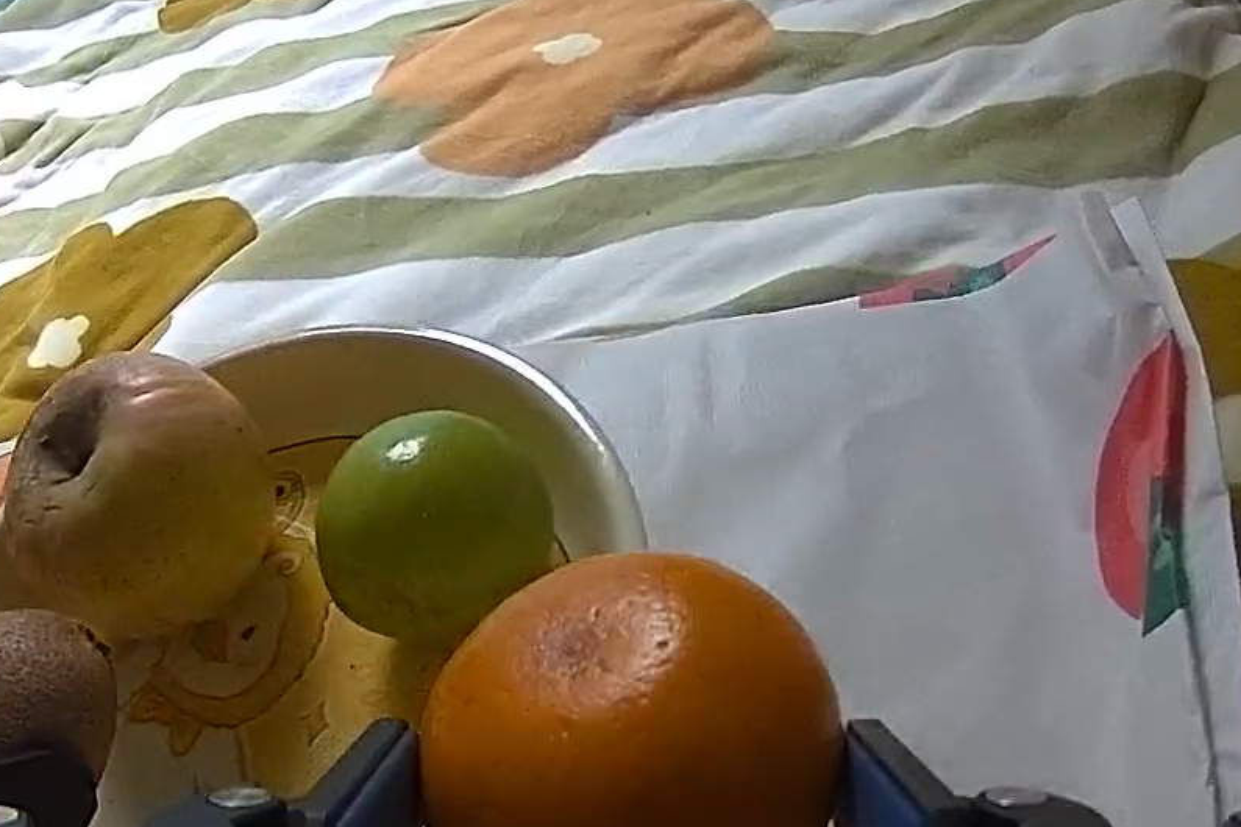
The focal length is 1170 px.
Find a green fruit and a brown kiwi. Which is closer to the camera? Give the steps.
Green fruit: pixel (434, 512), depth ≈ 24.8 cm
Brown kiwi: pixel (10, 681), depth ≈ 20.6 cm
Compare the depths: 20.6 < 24.8
Closer to the camera: brown kiwi
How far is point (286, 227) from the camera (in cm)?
74.1
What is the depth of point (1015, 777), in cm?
22.9
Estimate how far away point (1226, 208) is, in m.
0.543
